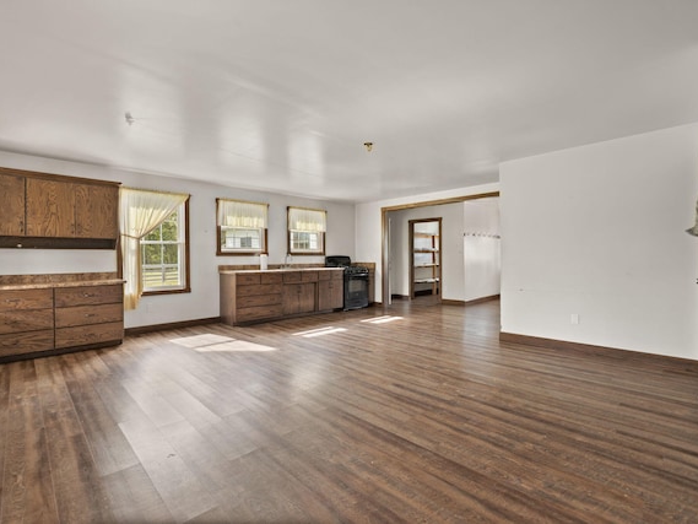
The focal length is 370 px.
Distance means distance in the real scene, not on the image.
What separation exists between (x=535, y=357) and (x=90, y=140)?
5423 mm

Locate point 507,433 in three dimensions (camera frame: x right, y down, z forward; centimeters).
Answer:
(100, 109, 236)

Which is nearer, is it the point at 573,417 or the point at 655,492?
the point at 655,492

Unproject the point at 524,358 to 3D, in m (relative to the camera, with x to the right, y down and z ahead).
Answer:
(1.93, 1.07, 4.09)

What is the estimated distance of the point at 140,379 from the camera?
344cm

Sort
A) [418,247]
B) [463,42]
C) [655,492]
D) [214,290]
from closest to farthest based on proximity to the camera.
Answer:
[655,492] → [463,42] → [214,290] → [418,247]

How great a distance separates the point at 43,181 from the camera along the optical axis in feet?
14.6

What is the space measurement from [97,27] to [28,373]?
342cm

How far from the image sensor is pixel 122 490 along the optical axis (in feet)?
5.94

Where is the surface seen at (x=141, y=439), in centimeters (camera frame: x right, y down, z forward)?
(-129, 111, 231)

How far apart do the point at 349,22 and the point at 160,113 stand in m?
2.07

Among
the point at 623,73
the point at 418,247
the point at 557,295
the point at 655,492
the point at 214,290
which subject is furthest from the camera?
the point at 418,247

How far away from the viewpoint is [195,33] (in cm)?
210

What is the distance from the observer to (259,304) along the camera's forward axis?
249 inches

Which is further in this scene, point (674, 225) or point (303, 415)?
point (674, 225)

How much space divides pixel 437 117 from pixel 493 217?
23.5ft

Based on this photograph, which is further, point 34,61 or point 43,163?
point 43,163

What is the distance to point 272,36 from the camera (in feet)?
7.02

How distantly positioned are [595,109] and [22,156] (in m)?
6.26

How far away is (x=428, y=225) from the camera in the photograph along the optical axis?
34.8 feet

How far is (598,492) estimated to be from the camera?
69.8 inches

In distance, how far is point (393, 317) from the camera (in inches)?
273

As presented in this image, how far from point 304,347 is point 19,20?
3746 millimetres
